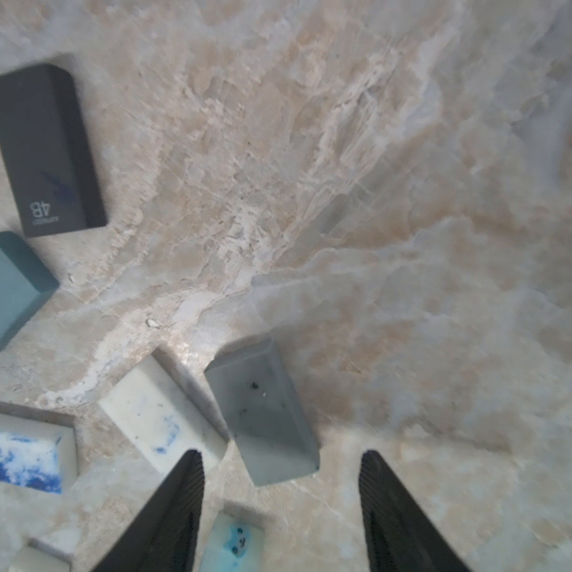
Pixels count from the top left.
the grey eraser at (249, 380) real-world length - 5 centimetres
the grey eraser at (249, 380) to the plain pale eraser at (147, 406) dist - 4 centimetres
